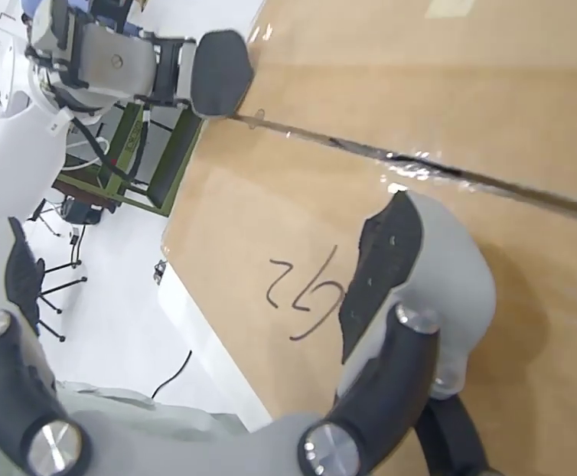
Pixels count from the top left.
1. Who is nearer to the camera, the spot at pixel (x=107, y=318) or the box located at (x=536, y=63)?
The box located at (x=536, y=63).
2. distance camera the spot at pixel (x=381, y=402)
2.8in.
3. Depth of the spot at pixel (x=325, y=96) from the viewer?
7.4in.
4. What's the depth of the spot at pixel (x=517, y=269) in this frame?
4.6in.
5. What's the 3D distance the box located at (x=536, y=63) to the spot at pixel (x=517, y=269)?
2.5in.
6. Can you tell me whether the spot at pixel (x=257, y=239) or the spot at pixel (x=386, y=441) is closer to the camera?
The spot at pixel (x=386, y=441).
7. How much distance lies between the spot at pixel (x=107, y=318) and the spot at pixel (x=386, y=441), point to point?
103.9in.
8. Could you estimate how far the spot at pixel (x=185, y=94) is from the camera?
9.4in.
